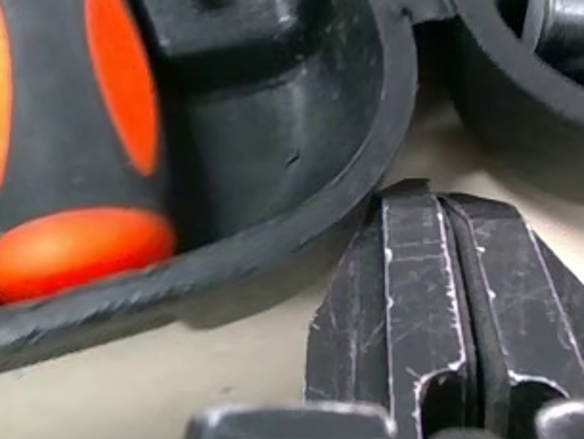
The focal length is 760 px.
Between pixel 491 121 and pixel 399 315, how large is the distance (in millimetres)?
54

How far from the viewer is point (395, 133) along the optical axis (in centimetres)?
8.8

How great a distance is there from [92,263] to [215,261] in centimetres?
2.0

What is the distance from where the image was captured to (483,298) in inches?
2.79

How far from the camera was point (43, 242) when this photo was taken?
0.301 ft

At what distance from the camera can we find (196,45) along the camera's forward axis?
118 mm

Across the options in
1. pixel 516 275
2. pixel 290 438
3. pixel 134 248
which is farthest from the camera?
pixel 134 248

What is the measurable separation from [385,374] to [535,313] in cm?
1.6

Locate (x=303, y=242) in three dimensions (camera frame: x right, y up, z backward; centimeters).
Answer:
(0.1, -0.2, -8.1)

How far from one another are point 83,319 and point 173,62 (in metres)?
0.052

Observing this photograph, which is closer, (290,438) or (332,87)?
(290,438)

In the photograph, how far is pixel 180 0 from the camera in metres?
0.120

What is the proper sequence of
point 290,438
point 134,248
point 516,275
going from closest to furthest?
point 290,438 → point 516,275 → point 134,248

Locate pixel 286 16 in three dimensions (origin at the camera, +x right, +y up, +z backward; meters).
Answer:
(-0.001, 0.031, -0.114)

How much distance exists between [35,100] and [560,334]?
6.8 centimetres

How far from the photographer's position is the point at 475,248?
0.079m

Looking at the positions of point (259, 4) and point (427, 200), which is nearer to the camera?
point (427, 200)

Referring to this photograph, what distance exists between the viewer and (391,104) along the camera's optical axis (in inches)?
3.52

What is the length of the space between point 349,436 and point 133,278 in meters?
0.037

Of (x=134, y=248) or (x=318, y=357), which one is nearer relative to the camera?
(x=318, y=357)

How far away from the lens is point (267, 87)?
11.9cm

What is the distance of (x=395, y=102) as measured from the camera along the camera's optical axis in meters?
0.090

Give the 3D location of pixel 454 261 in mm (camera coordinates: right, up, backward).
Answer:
(17, -4, -77)
